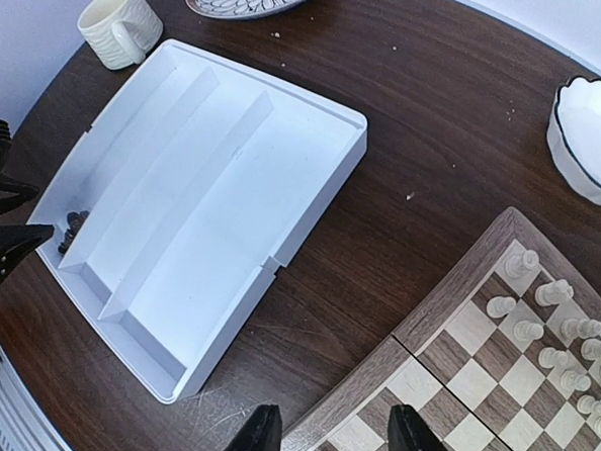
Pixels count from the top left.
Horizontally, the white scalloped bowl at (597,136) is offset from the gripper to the right.
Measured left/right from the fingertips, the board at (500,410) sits 125 millimetres to the right.
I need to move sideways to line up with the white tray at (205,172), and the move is 113 millimetres to the left.
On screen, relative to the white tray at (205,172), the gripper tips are lower.
